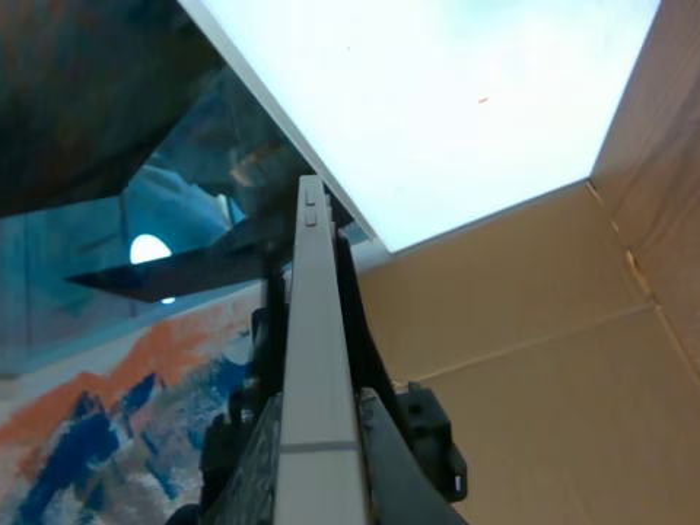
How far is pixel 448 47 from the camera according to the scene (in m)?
0.43

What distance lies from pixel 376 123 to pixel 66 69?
70.7cm

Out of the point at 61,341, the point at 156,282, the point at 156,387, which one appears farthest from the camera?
the point at 61,341

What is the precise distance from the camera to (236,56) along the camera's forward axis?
1.239 feet

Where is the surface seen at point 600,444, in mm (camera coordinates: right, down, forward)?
(352, 257, 699)

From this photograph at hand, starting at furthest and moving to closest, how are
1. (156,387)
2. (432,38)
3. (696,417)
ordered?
(156,387)
(696,417)
(432,38)

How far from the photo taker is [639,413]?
0.70 meters

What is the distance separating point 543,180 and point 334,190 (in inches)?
13.65

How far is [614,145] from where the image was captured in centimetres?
65.6

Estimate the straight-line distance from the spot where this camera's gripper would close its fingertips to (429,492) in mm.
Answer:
38

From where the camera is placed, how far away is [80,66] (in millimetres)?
863

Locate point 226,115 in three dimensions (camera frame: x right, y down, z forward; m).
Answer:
(-0.132, -0.156, 0.494)

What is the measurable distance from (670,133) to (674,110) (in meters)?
0.03

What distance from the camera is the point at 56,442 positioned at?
893 mm

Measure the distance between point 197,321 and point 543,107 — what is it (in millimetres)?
678

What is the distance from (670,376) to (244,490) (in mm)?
796

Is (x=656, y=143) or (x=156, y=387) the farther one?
(x=156, y=387)

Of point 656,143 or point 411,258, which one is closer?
point 656,143

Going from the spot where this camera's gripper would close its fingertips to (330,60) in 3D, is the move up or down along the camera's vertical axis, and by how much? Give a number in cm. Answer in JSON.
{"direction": "up", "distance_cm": 20.8}

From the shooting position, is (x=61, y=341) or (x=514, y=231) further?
(x=61, y=341)

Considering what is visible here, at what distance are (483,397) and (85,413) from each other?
29.49 inches

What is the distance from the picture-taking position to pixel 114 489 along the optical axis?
83.2cm

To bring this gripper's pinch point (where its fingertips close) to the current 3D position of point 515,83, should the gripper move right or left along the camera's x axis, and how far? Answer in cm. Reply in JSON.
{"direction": "right", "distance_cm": 18.1}

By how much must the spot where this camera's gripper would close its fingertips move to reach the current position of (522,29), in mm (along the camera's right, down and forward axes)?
(163, -244, 342)

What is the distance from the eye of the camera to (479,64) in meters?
0.47

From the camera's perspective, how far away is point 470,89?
495mm

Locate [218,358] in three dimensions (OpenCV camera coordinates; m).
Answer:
(-0.245, 0.176, 0.858)
